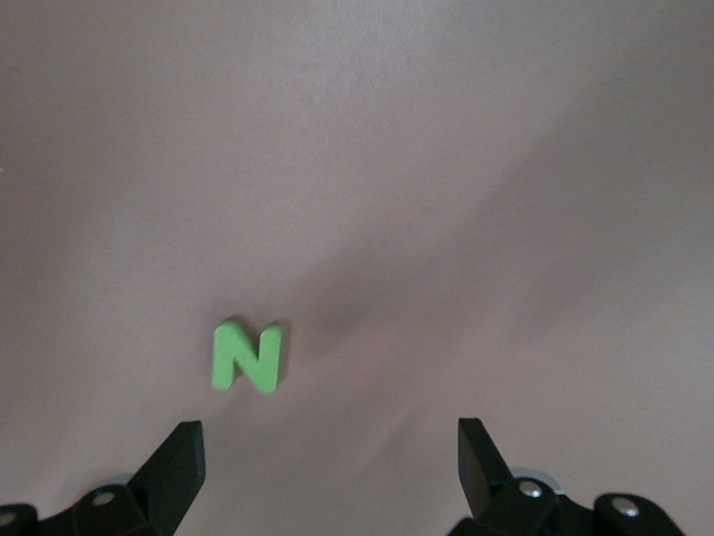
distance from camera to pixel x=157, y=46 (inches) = 7.0
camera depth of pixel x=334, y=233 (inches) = 7.7
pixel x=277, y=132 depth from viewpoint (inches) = 7.3
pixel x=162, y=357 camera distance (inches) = 8.0
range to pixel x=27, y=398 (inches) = 8.1
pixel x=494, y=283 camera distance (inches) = 7.9
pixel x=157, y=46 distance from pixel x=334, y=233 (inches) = 4.2
